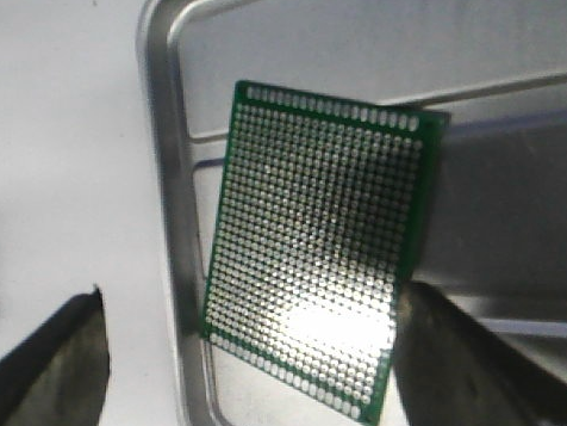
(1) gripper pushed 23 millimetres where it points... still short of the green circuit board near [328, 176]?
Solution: yes
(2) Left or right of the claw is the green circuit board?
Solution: right
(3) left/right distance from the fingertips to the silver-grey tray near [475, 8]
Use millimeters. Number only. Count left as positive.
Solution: -49
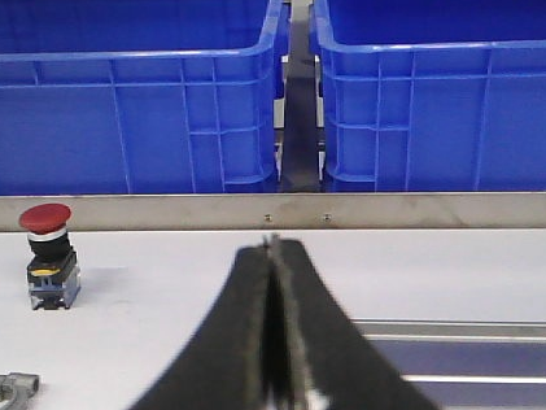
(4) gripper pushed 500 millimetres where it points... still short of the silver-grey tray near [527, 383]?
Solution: no
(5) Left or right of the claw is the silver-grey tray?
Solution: right
